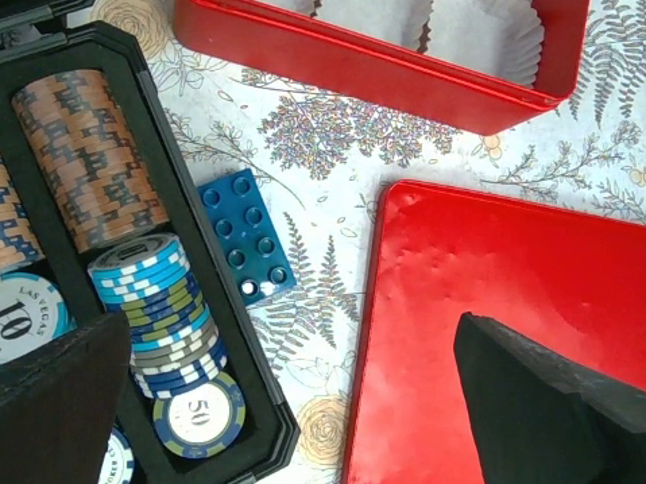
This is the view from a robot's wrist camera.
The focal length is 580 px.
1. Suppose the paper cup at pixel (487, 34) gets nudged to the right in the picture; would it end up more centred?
no
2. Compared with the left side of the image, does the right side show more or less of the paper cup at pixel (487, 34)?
more
